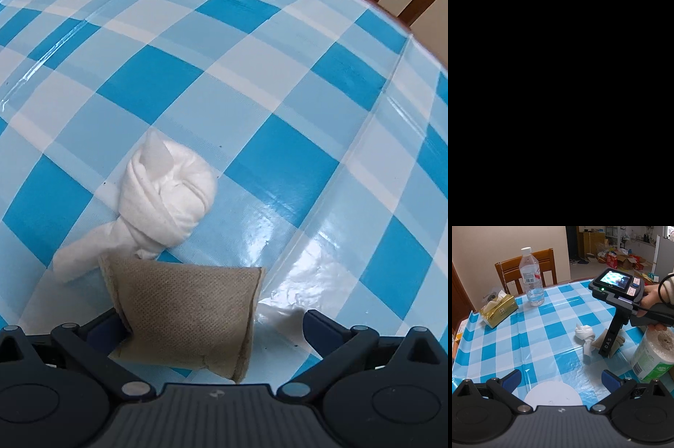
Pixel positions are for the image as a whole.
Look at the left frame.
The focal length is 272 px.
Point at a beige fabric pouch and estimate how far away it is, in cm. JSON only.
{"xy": [186, 315], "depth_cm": 12.4}
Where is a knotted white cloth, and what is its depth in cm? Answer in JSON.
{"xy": [164, 202], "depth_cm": 12.1}
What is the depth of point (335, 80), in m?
0.16
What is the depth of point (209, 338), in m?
0.13
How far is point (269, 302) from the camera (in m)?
0.15
